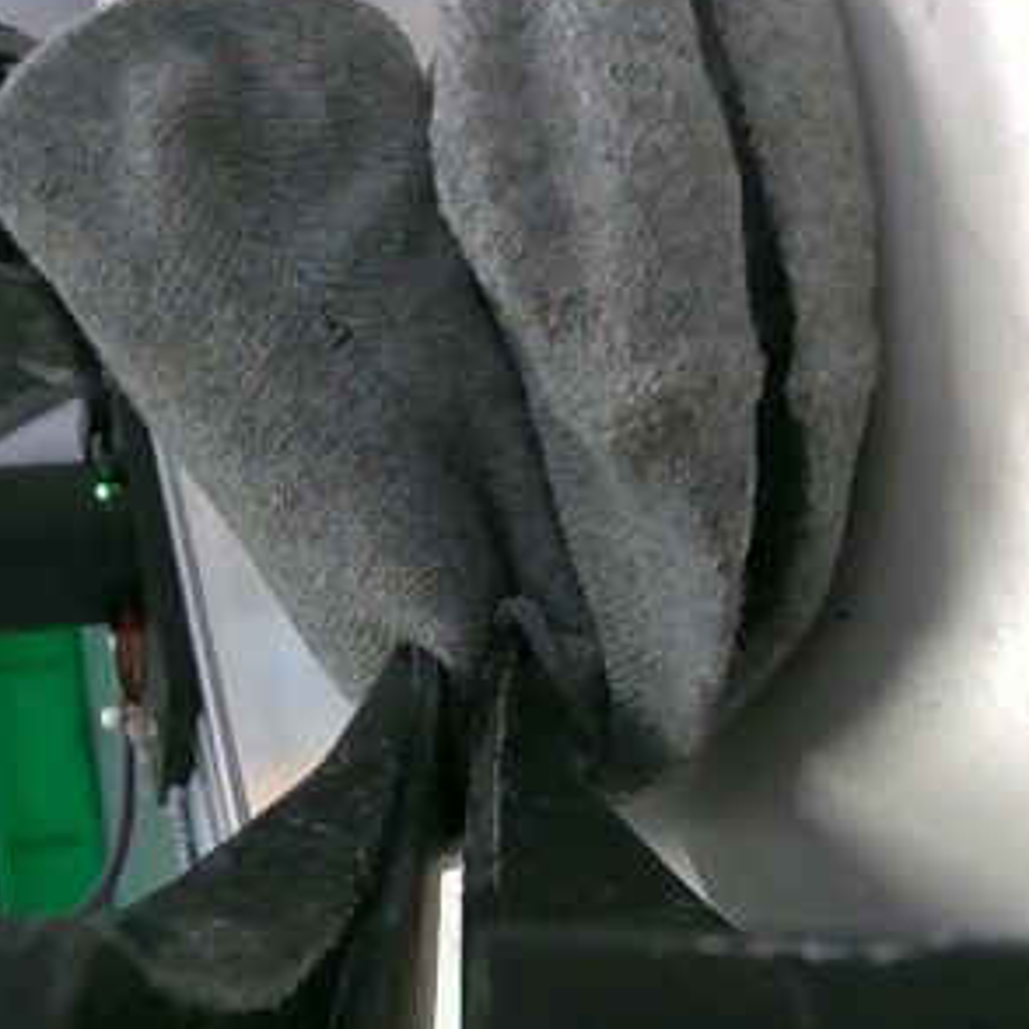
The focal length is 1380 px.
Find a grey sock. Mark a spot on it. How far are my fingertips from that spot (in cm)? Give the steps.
Where the fingertips would meet: at (472, 675), depth ~ 14.9 cm
Grey sock: at (208, 162), depth ~ 13.6 cm
Ahead = object depth - fingertip depth = 13.6 - 14.9 = -1.3 cm
Right of the fingertips ~ -2.6 cm
Down from the fingertips ~ -5.2 cm
Distance = sqrt(ahead**2 + right**2 + down**2) = sqrt((-1.3)**2 + (-2.6)**2 + (-5.2)**2) = 6.0 cm
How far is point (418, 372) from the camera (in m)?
0.136
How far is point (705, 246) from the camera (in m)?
0.101
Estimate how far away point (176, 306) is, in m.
0.135
